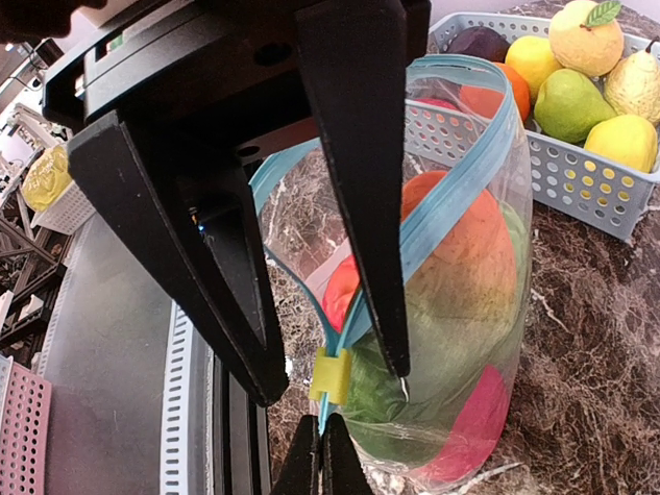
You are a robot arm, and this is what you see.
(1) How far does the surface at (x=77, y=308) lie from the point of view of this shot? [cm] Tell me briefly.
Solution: Estimated at 50.1 centimetres.
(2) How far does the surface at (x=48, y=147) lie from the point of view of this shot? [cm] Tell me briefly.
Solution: Estimated at 95.7 centimetres.
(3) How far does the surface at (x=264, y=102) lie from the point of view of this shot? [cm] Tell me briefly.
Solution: Estimated at 9.9 centimetres.
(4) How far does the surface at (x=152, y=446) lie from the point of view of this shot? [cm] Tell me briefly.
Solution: Estimated at 29.0 centimetres.
